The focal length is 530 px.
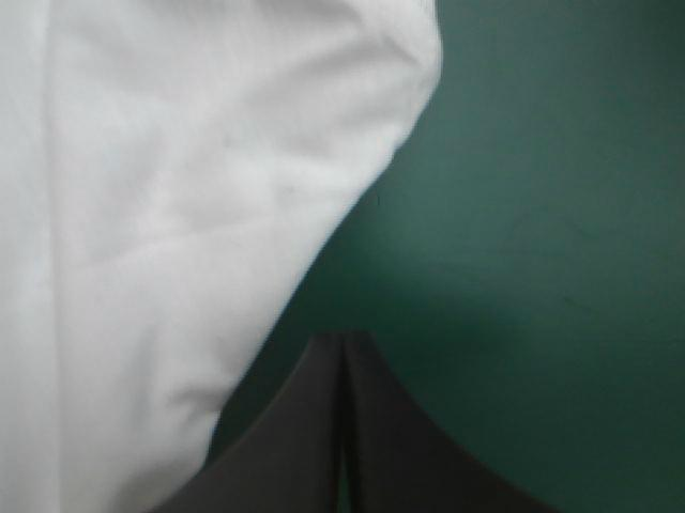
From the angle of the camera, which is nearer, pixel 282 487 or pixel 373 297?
pixel 282 487

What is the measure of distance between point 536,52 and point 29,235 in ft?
0.455

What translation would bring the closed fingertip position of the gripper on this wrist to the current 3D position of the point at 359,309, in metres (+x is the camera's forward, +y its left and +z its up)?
(0.025, -0.004, 0.010)

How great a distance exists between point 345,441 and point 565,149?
0.306 feet

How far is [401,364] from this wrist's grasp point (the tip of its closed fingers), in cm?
3.2

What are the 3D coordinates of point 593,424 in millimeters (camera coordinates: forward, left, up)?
(151, -72, -55)

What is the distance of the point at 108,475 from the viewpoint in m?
0.140

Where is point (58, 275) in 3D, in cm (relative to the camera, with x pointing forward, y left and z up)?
(13.6, 7.1, -1.1)

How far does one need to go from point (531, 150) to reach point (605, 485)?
0.323ft

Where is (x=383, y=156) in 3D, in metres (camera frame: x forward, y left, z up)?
(0.138, -0.012, 0.019)

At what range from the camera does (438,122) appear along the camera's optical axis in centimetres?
13.9

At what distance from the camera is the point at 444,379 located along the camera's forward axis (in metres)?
0.148

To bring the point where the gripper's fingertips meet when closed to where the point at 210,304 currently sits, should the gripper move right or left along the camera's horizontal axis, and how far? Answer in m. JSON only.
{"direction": "left", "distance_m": 0.035}

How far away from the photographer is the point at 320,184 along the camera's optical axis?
137 mm

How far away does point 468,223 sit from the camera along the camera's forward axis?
0.143 m

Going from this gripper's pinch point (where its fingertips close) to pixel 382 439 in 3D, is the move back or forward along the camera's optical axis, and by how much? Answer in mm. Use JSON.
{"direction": "back", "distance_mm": 45}

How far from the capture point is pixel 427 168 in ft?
0.461

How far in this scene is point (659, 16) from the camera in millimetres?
138

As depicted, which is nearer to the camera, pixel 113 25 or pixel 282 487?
pixel 282 487

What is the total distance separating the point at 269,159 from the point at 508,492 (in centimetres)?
9.6

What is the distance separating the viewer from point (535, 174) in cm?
14.1

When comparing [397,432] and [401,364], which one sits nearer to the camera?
[397,432]

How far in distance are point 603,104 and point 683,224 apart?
40 millimetres

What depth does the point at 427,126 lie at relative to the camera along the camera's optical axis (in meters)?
0.139
